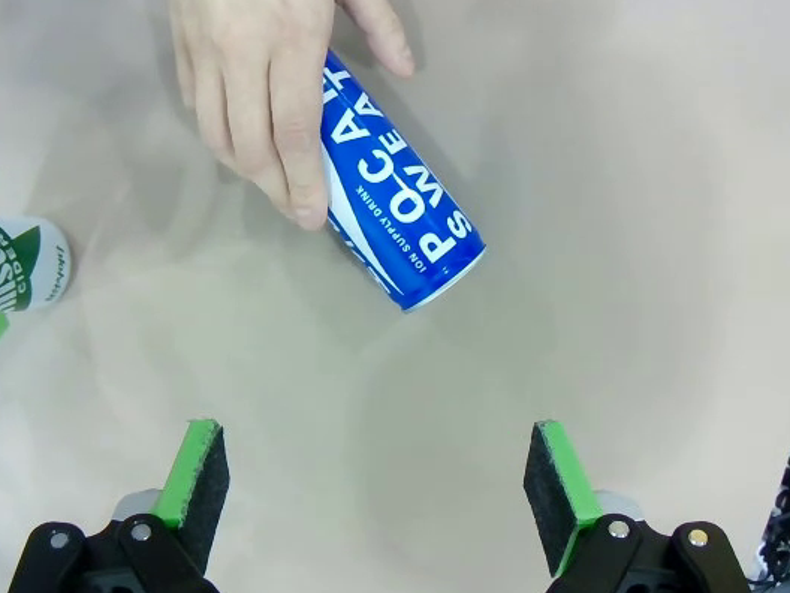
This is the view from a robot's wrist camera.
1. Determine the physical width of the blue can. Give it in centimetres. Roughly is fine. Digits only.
5
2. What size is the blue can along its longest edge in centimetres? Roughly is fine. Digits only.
9
